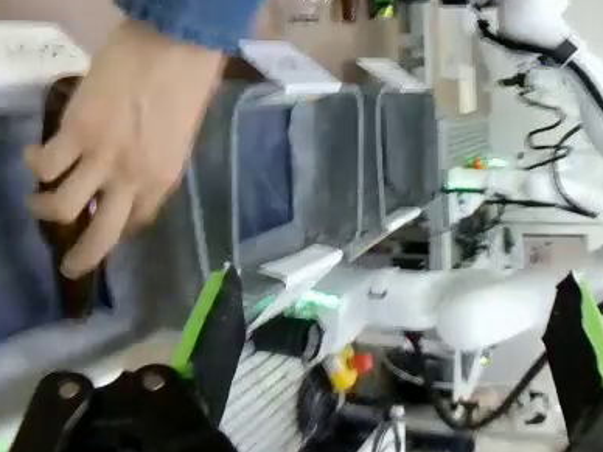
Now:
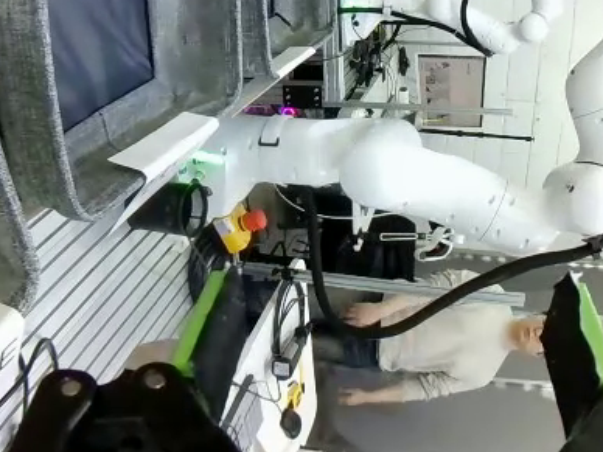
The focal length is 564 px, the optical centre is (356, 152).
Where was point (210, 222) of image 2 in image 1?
[322, 358]
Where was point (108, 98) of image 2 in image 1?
[258, 230]
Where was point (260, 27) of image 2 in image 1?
[376, 189]
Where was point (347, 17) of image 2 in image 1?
[453, 196]
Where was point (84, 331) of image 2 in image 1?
hidden
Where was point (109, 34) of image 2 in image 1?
[262, 183]
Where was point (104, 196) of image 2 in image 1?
[255, 292]
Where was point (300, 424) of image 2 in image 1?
out of view
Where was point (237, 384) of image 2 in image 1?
out of view
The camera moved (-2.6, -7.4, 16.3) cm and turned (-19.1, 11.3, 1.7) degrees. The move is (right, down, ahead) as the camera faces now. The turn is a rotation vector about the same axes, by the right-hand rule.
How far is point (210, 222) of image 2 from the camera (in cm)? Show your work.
Same point in image 1: (322, 358)
Lens distortion: too large to triangulate
Depth ~ 102.8 cm
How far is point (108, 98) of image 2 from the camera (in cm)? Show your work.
Same point in image 1: (258, 230)
Lens distortion: too large to triangulate
Depth ~ 50.8 cm
